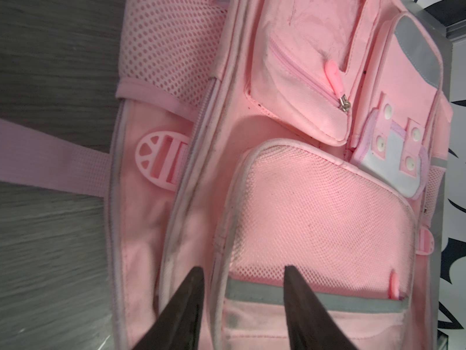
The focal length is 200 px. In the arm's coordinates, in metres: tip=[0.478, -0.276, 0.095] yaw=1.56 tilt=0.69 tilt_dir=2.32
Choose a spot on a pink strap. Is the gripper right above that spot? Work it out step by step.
Pink strap: pixel (12, 162)
Going straight down, the gripper lands at: (217, 258)
Offset right in the picture ~ -0.100 m
Offset up in the picture ~ 0.054 m
Picture right, in the arm's axes = (cos(yaw), sin(yaw)) = (cos(1.56), sin(1.56)) = (0.011, 1.000)
Picture up, in the arm's axes = (-sin(yaw), cos(yaw)) = (-1.000, 0.011)
Move = offset right * picture right + offset up * picture up = -0.100 * (0.011, 1.000) + 0.054 * (-1.000, 0.011) = (-0.055, -0.099) m
Goal = tip + move = (0.478, -0.276) + (-0.055, -0.099) = (0.423, -0.375) m
Length of the move = sqrt((-0.055)**2 + (-0.099)**2) = 0.113 m
Lined up (within 0.02 m)? 0.113 >= 0.02, so no
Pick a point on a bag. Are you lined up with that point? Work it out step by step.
Bag: pixel (276, 159)
Going straight down, the gripper lands at: (217, 258)
Offset right in the picture ~ 0.038 m
Offset up in the picture ~ 0.055 m
Picture right, in the arm's axes = (cos(yaw), sin(yaw)) = (cos(1.56), sin(1.56)) = (0.011, 1.000)
Picture up, in the arm's axes = (-sin(yaw), cos(yaw)) = (-1.000, 0.011)
Move = offset right * picture right + offset up * picture up = 0.038 * (0.011, 1.000) + 0.055 * (-1.000, 0.011) = (-0.055, 0.039) m
Goal = tip + move = (0.478, -0.276) + (-0.055, 0.039) = (0.423, -0.237) m
Length of the move = sqrt((-0.055)**2 + 0.039**2) = 0.067 m
Lined up (within 0.02 m)? 0.067 >= 0.02, so no
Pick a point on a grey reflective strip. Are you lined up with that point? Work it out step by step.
Grey reflective strip: pixel (414, 45)
Going straight down, the gripper lands at: (217, 258)
Offset right in the picture ~ 0.236 m
Offset up in the picture ~ 0.179 m
Picture right, in the arm's axes = (cos(yaw), sin(yaw)) = (cos(1.56), sin(1.56)) = (0.011, 1.000)
Picture up, in the arm's axes = (-sin(yaw), cos(yaw)) = (-1.000, 0.011)
Move = offset right * picture right + offset up * picture up = 0.236 * (0.011, 1.000) + 0.179 * (-1.000, 0.011) = (-0.176, 0.238) m
Goal = tip + move = (0.478, -0.276) + (-0.176, 0.238) = (0.302, -0.038) m
Length of the move = sqrt((-0.176)**2 + 0.238**2) = 0.296 m
Lined up (within 0.02 m)? 0.296 >= 0.02, so no
